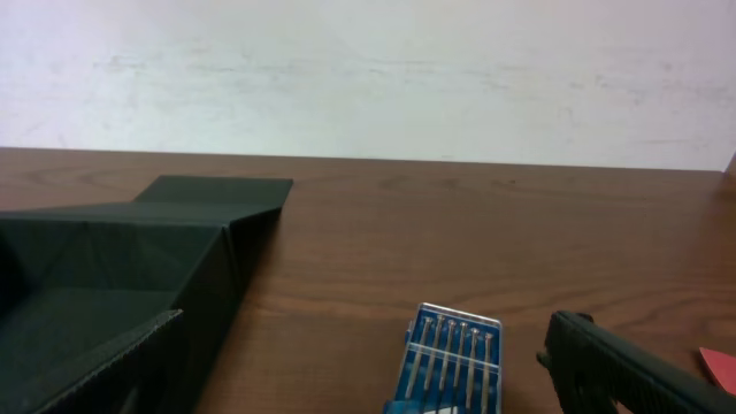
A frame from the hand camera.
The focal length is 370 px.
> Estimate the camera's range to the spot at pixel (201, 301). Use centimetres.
Looks like 26 centimetres.
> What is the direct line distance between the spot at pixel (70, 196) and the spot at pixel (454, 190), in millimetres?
It comes to 526 millimetres.
